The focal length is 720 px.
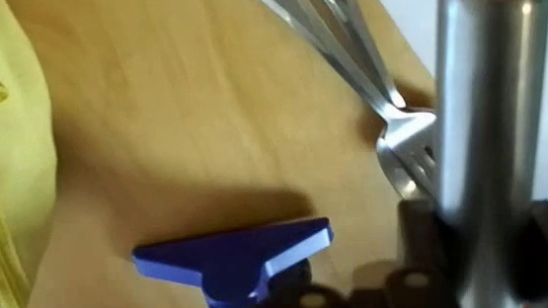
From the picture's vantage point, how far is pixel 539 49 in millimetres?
138

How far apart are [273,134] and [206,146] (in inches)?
1.20

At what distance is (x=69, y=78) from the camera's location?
0.30 meters

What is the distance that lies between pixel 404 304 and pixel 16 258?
226 millimetres

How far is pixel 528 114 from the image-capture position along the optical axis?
143 millimetres

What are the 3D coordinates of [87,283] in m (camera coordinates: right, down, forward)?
(-0.097, 0.068, 0.393)

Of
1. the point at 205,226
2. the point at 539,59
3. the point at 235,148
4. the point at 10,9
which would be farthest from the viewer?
the point at 205,226

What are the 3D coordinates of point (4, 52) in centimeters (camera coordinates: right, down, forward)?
(-8.9, -3.4, 25.3)

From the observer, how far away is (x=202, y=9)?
0.934ft

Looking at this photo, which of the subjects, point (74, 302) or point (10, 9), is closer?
point (10, 9)

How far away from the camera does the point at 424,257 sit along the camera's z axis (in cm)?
13.5

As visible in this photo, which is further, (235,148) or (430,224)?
(235,148)

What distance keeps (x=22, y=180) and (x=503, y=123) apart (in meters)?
0.20

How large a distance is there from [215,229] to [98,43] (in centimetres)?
12.3

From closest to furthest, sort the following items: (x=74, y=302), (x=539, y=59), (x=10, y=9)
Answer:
(x=539, y=59) → (x=10, y=9) → (x=74, y=302)

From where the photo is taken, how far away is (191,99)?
0.31 meters

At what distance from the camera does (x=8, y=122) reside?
265mm

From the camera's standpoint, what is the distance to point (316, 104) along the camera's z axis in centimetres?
32.4

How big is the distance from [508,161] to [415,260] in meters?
0.03

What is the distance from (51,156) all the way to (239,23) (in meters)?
0.09

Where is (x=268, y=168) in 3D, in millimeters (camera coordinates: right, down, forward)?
(-2, 7, 348)

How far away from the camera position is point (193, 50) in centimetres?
29.7

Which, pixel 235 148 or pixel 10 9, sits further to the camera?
pixel 235 148
